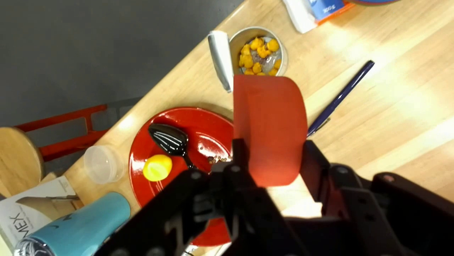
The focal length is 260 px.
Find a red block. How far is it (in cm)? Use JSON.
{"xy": [278, 124], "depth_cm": 15.3}
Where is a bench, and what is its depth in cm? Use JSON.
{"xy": [397, 117], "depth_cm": 37.8}
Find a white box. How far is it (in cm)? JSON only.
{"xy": [14, 215], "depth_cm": 48.9}
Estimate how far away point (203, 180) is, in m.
0.114
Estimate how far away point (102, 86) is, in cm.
189.1
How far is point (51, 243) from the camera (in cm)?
40.1
